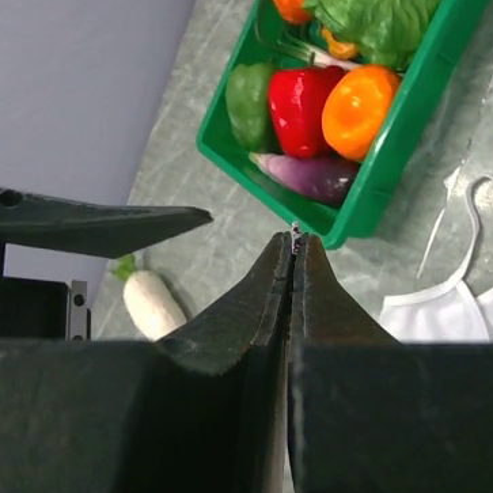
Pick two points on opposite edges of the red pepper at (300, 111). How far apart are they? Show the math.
Real span ≈ 8.6 cm
Edge pixels: (293, 156), (309, 67)
Span in pixels = sqrt((309 - 293)^2 + (156 - 67)^2) = 90 px
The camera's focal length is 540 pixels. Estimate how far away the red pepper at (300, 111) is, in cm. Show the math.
Depth = focal length * real span / span in pixels = 540 * 8.6 / 90 = 51.6 cm
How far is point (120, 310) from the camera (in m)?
0.762
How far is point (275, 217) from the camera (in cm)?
58.0
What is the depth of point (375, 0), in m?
0.410
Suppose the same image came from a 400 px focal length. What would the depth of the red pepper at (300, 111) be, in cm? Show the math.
Depth = focal length * real span / span in pixels = 400 * 8.6 / 90 = 38.2 cm
